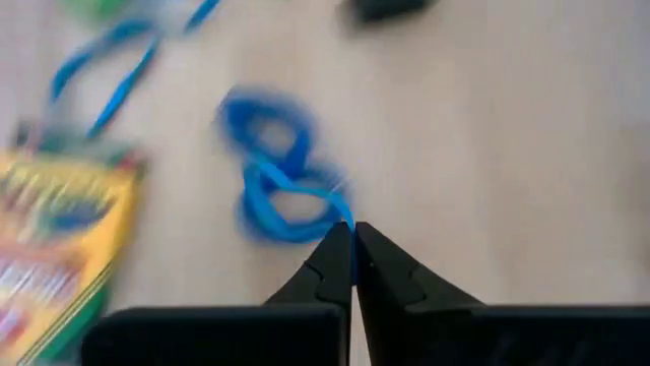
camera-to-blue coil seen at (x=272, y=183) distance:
18.6 cm
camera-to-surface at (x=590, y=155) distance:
20.7 cm
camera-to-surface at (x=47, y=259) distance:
16.4 cm
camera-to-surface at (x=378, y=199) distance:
19.2 cm
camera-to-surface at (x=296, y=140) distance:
19.2 cm
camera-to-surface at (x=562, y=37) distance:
21.5 cm
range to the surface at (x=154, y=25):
19.4 cm
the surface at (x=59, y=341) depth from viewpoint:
16.0 cm
